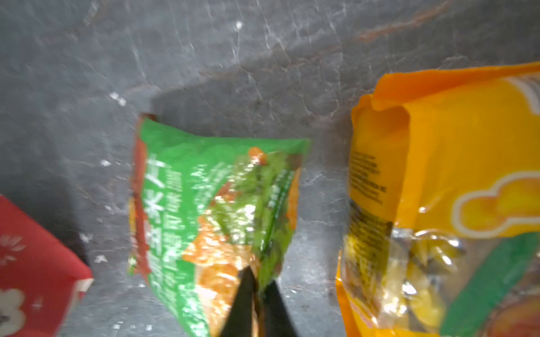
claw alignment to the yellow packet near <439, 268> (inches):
right 3, then up 1
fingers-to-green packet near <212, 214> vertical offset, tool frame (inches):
up 1
